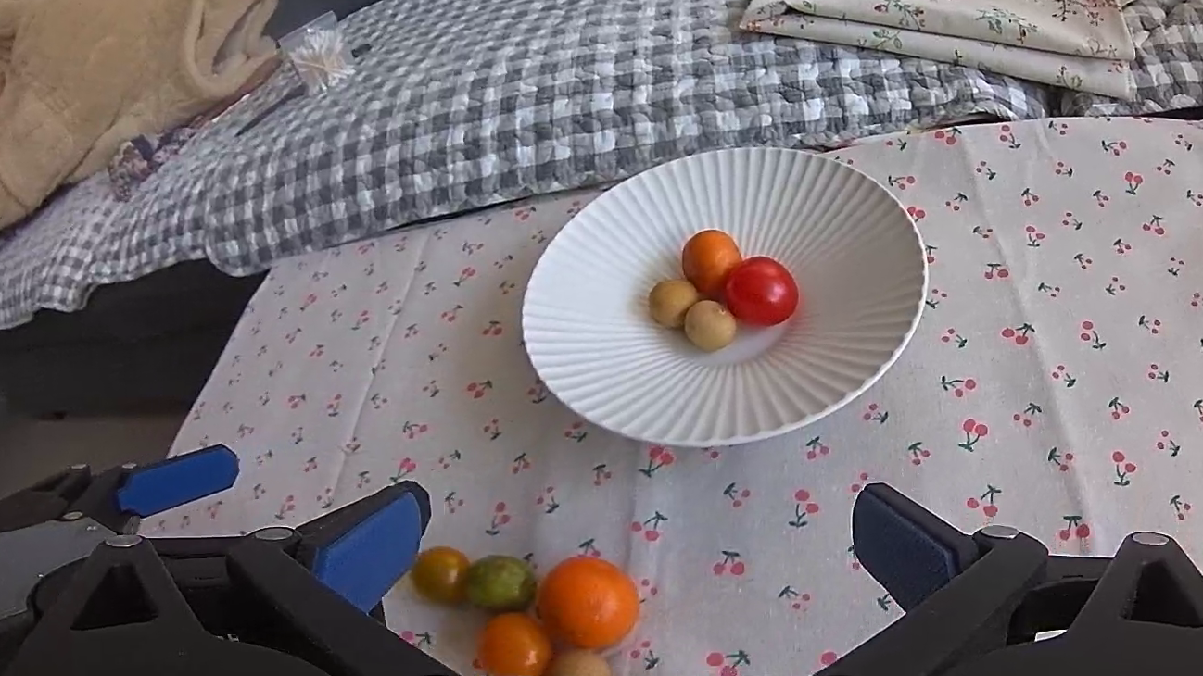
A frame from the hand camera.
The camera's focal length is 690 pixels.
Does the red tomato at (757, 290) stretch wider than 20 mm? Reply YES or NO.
YES
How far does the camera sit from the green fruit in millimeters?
292 mm
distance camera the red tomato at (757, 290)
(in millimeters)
357 mm
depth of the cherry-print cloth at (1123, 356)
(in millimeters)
292 mm
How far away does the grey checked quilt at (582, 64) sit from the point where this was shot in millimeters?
529 mm
